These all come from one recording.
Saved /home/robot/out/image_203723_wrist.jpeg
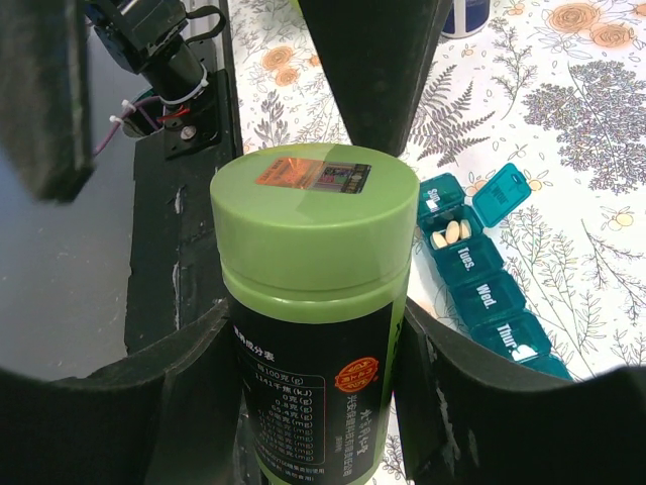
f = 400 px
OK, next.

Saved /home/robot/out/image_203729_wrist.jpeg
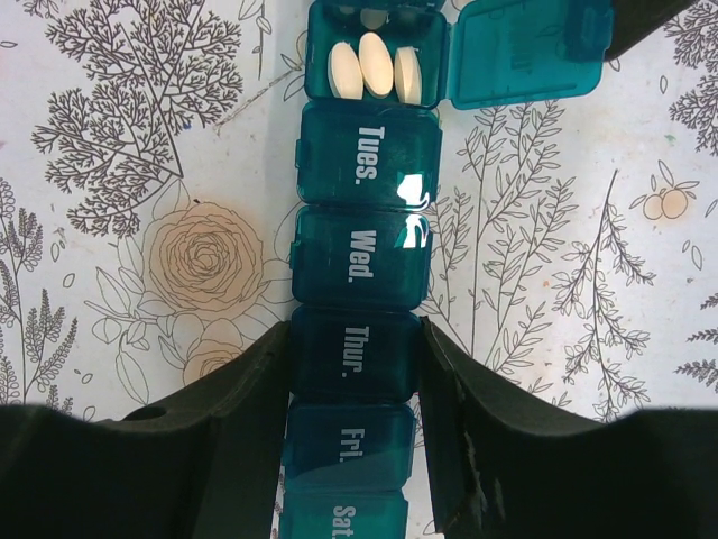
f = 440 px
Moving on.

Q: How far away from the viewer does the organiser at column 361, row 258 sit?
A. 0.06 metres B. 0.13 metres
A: B
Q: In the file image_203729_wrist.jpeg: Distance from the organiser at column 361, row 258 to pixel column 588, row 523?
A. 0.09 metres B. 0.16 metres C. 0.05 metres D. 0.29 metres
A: A
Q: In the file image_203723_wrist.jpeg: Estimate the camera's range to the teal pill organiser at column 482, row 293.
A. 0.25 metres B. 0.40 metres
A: A
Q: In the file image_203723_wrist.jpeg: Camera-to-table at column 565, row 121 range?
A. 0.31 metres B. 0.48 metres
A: A
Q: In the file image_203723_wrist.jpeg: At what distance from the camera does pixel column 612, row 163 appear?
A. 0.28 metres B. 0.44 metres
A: A
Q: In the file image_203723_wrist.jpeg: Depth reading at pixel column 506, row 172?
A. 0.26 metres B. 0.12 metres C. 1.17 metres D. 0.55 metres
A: A
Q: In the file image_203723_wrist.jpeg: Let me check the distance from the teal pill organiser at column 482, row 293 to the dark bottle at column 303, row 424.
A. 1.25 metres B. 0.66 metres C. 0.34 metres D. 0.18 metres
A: D
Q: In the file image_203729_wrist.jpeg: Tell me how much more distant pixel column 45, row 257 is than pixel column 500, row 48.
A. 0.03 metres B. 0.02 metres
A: A
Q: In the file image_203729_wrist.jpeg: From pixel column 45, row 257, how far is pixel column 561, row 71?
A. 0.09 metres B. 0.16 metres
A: B
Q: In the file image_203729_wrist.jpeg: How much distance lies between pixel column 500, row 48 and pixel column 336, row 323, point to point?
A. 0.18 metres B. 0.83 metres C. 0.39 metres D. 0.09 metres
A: D
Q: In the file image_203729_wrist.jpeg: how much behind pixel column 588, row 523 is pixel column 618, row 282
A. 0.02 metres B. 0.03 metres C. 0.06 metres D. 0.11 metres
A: D
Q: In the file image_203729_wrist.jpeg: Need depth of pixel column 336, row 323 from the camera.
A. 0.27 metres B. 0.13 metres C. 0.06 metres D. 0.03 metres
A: B
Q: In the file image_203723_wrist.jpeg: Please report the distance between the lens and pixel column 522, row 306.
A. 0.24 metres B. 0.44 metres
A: A
